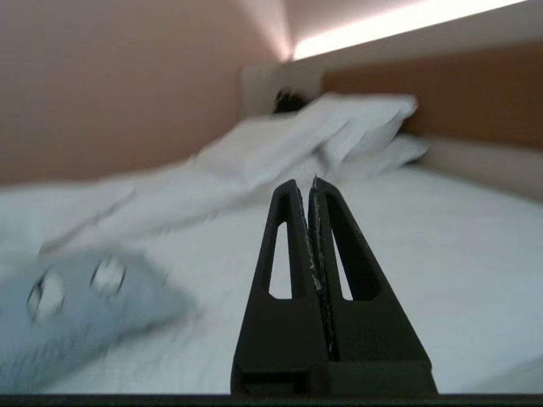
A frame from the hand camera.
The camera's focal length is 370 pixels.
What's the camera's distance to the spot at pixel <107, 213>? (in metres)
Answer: Roughly 1.296m from the viewpoint.
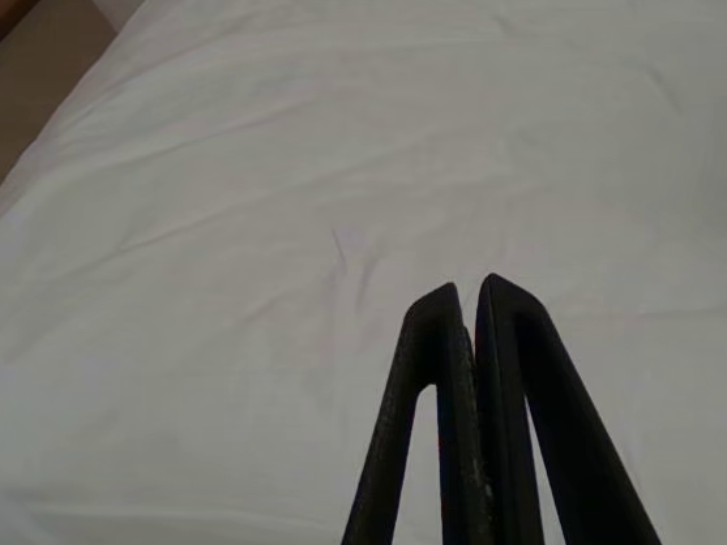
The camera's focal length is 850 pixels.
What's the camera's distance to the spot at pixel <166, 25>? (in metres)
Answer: Roughly 0.865m from the viewpoint.
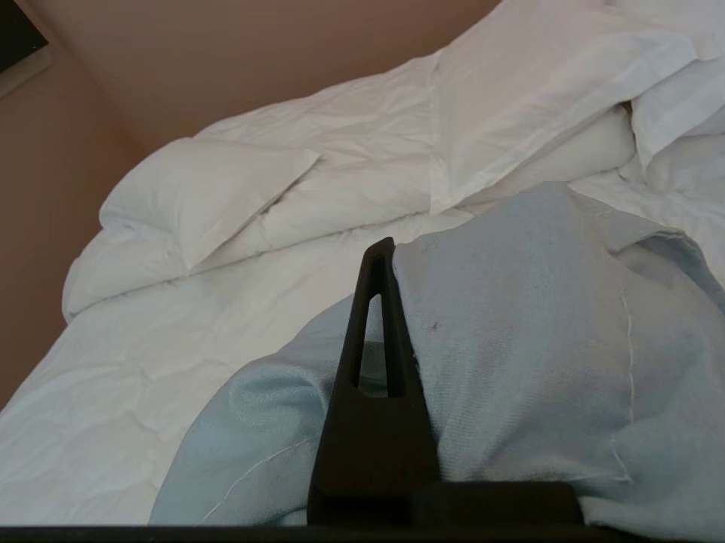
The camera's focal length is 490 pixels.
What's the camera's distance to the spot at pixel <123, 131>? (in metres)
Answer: Roughly 2.748m from the viewpoint.
